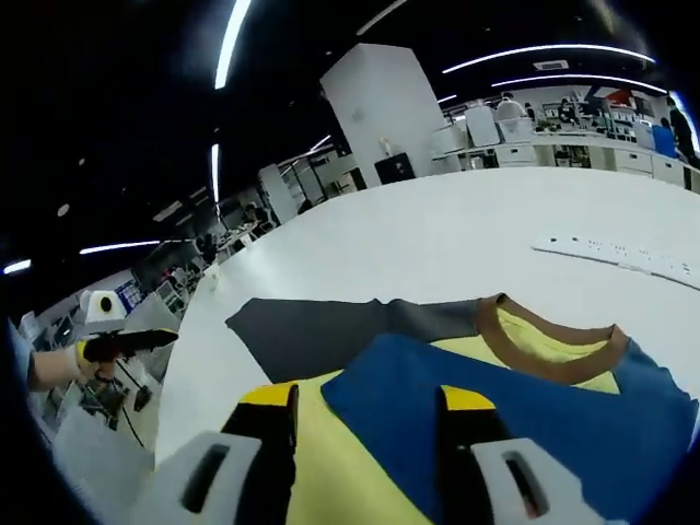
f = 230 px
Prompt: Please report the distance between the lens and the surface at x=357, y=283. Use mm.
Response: About 339 mm.

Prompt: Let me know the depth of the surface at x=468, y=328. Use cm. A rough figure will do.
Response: About 18 cm.

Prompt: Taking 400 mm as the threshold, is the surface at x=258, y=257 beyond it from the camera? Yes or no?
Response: Yes.

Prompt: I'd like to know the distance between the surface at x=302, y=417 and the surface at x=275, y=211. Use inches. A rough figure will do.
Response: About 222 in.

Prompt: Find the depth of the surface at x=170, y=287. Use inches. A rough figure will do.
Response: About 157 in.

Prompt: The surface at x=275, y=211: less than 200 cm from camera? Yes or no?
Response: No.

